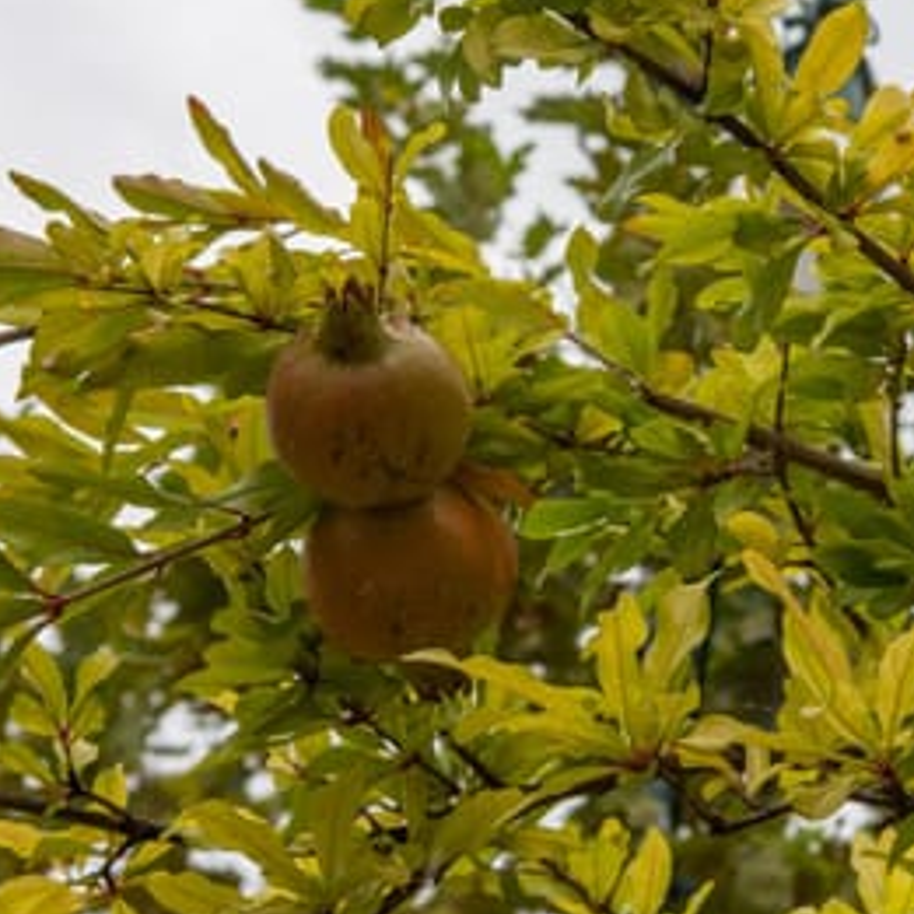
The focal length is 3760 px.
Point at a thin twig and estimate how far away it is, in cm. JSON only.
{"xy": [148, 565], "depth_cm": 139.9}
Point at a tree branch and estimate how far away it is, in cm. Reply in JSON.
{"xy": [870, 246], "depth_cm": 137.4}
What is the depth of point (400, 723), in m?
1.471
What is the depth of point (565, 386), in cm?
143.6
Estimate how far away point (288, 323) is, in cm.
139.5
